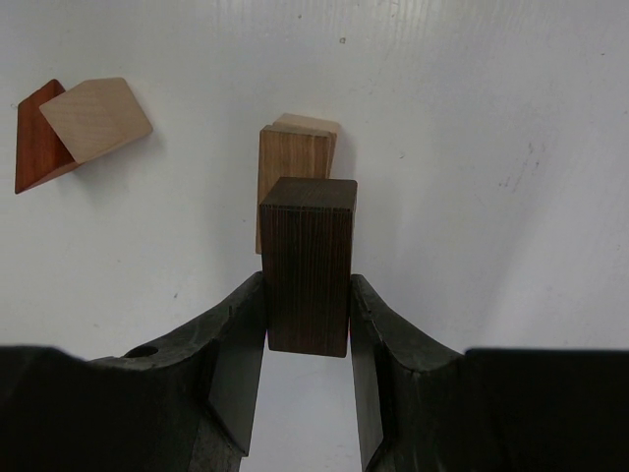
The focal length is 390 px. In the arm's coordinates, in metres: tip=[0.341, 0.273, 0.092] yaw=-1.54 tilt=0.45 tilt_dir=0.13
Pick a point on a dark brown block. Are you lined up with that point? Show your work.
Dark brown block: at (42, 157)
Going straight down, the gripper lands at: (308, 281)
Gap right in the image ≈ -0.132 m
Gap up in the image ≈ 0.037 m
Image right, in the arm's axes = (cos(yaw), sin(yaw)) = (cos(-1.54), sin(-1.54)) = (0.031, -1.000)
Image up, in the arm's axes = (-sin(yaw), cos(yaw)) = (1.000, 0.031)
Move = gap right × image right + gap up × image up = -0.132 × (0.031, -1.000) + 0.037 × (1.000, 0.031) = (0.033, 0.133) m
New position = tip + move = (0.341, 0.273) + (0.033, 0.133) = (0.374, 0.406) m
Length of the move = √(0.033² + 0.133²) = 0.137 m
Lined up (within 0.02 m)? 0.137 ≥ 0.02, so no
